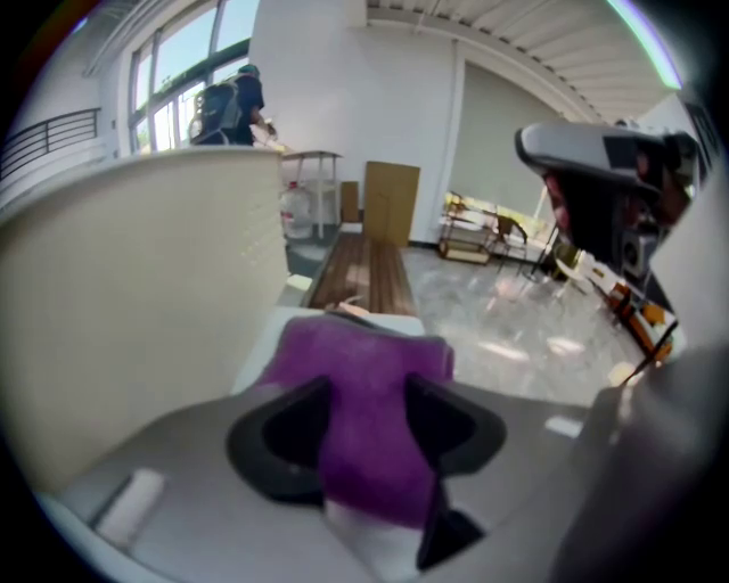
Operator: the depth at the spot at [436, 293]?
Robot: Depth: 148.8 centimeters.
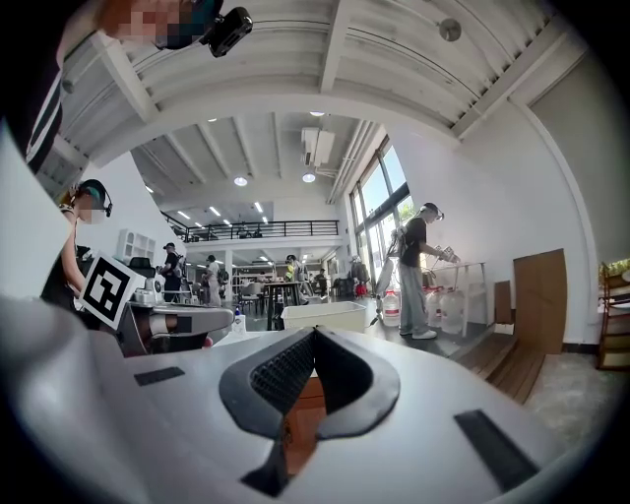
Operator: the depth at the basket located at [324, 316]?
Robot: Depth: 54.1 centimeters.
